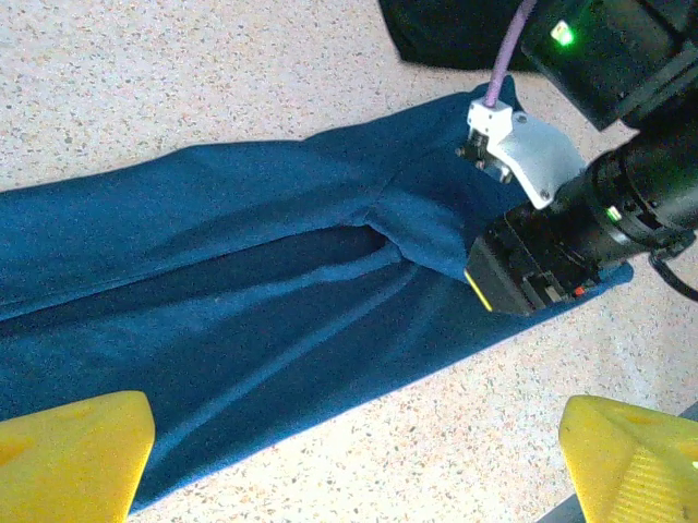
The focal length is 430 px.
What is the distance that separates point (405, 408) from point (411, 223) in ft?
0.443

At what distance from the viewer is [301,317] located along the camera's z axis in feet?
0.944

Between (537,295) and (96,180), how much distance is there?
0.287m

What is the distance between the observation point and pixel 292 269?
11.77 inches

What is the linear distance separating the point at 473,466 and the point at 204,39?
15.31 inches

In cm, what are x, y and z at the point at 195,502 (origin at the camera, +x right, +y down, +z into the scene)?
(-8.6, 13.6, 23.6)

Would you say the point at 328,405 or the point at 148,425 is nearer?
the point at 148,425

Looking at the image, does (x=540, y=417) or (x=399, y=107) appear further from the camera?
(x=399, y=107)

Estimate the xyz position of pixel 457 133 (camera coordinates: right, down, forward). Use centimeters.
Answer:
(9.7, -11.4, 37.9)

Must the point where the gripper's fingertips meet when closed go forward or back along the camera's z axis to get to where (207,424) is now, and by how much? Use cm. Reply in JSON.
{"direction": "forward", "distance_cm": 15.4}

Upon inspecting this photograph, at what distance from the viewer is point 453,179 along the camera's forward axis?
358 millimetres

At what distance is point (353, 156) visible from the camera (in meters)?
0.339

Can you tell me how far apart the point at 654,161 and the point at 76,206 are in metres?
0.318

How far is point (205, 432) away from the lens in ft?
0.806

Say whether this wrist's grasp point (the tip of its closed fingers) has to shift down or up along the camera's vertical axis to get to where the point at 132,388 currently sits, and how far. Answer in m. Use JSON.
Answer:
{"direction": "down", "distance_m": 0.038}

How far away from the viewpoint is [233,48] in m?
0.347

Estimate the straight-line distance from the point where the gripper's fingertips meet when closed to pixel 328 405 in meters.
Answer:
0.192

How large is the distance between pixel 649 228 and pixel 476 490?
0.691 feet

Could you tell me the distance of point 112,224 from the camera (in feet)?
0.873

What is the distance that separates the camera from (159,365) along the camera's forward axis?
247mm

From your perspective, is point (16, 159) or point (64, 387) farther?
point (16, 159)

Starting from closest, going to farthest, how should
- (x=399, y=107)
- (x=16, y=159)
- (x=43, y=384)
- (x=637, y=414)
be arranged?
1. (x=637, y=414)
2. (x=43, y=384)
3. (x=16, y=159)
4. (x=399, y=107)

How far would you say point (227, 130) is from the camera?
1.052 feet

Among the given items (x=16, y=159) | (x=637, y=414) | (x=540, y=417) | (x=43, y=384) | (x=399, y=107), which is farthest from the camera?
(x=399, y=107)

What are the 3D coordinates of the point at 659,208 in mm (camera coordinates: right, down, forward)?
(146, -25, 198)

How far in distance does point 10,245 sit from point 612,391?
47.0cm

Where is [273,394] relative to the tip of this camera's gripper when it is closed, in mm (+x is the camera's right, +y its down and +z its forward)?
(-49, 50, 172)
